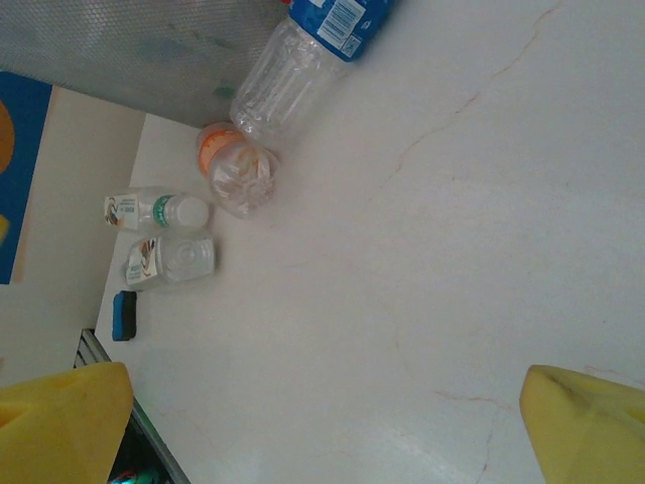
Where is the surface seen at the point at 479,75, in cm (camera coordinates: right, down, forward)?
(10.0, -10.5, 24.7)

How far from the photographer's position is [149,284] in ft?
1.389

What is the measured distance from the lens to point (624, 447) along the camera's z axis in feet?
0.210

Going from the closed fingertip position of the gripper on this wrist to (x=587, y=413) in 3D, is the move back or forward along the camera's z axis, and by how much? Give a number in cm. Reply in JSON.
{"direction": "back", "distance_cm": 2.2}

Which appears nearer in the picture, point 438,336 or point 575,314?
point 575,314

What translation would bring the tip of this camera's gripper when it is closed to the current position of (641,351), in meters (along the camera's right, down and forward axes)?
(0.140, 0.014, 0.078)

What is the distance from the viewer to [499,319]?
21.7cm

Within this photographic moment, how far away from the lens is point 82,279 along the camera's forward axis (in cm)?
71.6

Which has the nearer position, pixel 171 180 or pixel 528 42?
pixel 528 42

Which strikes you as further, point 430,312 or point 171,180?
point 171,180

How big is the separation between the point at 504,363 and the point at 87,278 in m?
0.733

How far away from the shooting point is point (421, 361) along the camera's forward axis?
0.246 metres

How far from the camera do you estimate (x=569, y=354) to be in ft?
0.626

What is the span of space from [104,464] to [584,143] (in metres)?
0.237

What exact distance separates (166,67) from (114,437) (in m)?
0.333

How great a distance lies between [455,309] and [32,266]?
70.8cm

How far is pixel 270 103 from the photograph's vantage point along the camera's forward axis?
34.8 cm

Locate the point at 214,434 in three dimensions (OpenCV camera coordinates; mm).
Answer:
(-105, 190, 390)

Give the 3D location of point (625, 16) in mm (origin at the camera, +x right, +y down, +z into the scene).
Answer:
(152, -112, 196)

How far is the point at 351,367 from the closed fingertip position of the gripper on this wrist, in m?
0.198

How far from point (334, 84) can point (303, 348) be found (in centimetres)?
22.5

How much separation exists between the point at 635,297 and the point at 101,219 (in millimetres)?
764

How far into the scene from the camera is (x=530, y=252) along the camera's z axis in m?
0.211

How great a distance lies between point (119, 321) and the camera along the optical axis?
1.835 feet

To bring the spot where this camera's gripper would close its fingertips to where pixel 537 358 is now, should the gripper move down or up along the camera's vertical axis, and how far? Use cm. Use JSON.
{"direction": "down", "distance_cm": 2.6}

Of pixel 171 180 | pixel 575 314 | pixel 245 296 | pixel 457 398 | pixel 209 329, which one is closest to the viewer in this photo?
pixel 575 314

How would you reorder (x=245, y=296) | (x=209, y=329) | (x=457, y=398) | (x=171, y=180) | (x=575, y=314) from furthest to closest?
(x=171, y=180)
(x=209, y=329)
(x=245, y=296)
(x=457, y=398)
(x=575, y=314)
